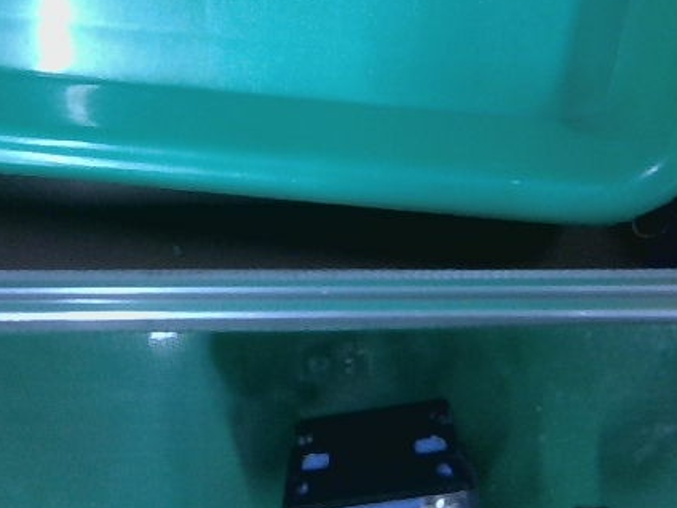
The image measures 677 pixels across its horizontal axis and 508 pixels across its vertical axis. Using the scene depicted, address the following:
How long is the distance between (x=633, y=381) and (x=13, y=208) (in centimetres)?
16.9

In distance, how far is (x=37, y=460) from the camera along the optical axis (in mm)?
160

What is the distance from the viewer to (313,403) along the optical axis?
154 mm

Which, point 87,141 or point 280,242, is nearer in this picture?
point 87,141

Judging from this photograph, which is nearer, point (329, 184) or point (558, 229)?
point (329, 184)

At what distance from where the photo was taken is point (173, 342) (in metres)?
0.150

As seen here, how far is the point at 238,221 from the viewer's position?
0.210 m

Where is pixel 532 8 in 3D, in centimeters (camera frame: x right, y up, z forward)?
(4.8, 6.1, 18.5)

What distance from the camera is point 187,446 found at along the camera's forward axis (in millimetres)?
157

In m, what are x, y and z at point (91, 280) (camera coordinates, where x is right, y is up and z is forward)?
(-0.055, -0.006, 0.164)

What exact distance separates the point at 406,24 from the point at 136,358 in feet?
0.345

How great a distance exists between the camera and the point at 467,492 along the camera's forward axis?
135mm

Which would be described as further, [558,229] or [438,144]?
[558,229]

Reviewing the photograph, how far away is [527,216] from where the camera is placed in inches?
7.07

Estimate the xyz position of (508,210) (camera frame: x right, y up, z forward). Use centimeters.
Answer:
(4.1, 1.1, 17.9)

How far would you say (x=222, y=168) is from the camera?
17.8 cm

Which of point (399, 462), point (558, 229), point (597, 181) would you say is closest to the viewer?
point (399, 462)

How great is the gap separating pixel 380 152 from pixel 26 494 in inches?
4.48

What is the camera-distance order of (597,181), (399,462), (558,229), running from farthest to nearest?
(558,229)
(597,181)
(399,462)

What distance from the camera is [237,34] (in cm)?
19.0

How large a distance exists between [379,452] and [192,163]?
8.2cm

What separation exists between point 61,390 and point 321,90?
0.321ft

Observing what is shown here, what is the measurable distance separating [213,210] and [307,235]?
0.028 metres
